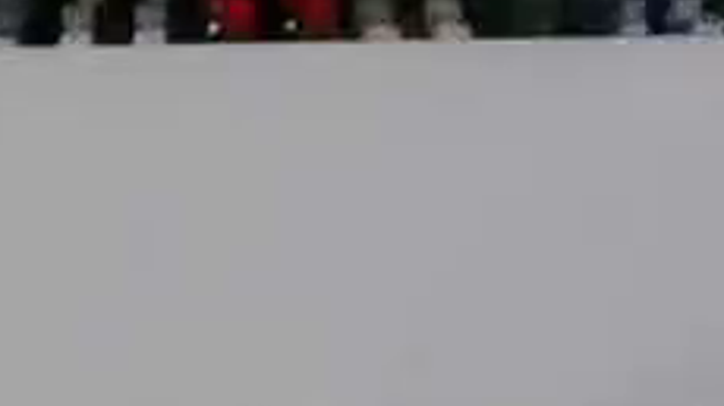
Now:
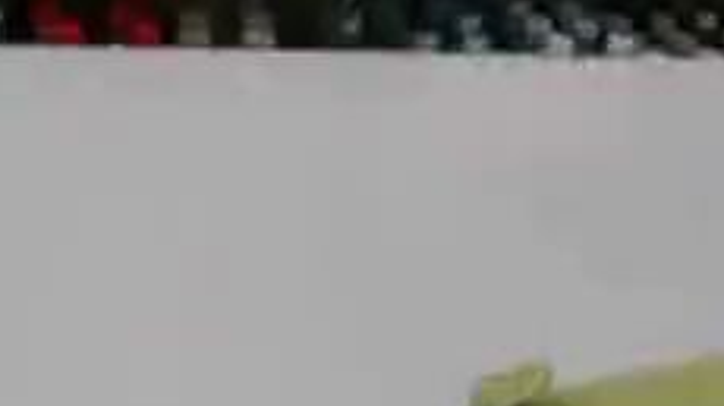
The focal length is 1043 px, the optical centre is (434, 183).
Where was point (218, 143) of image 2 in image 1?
[411, 168]
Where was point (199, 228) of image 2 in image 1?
[391, 300]
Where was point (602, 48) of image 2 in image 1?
out of view
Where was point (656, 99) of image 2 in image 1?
out of view
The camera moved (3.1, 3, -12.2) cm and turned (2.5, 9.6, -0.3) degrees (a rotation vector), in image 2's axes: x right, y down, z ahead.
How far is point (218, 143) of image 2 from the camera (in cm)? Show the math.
Match in image 1: (411, 168)
Lens distortion: small
With the camera's turn undone = (411, 168) rotated by (-2.5, -9.6, 0.3) degrees = (234, 213)
Shift in y = 213 - 143 = 70 px
Pixels from centre = 213 - 183 = 30 px
Depth = (focal length * move down - pixels from centre * move ahead) / shift = (1043 * 3 - 30 * (-12.2)) / 70 = (3129 - (-366)) / 70 = 3495 / 70 = 49.9 cm
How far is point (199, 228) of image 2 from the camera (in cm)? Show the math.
Match in image 1: (391, 300)
Lens distortion: small
With the camera's turn undone = (391, 300) rotated by (-2.5, -9.6, 0.3) degrees = (211, 349)
Shift in y = 349 - 228 = 121 px
Pixels from centre = 349 - 183 = 166 px
Depth = (focal length * move down - pixels from centre * move ahead) / shift = (1043 * 3 - 166 * (-12.2)) / 121 = (3129 - (-2025.2)) / 121 = 5154.2 / 121 = 42.6 cm
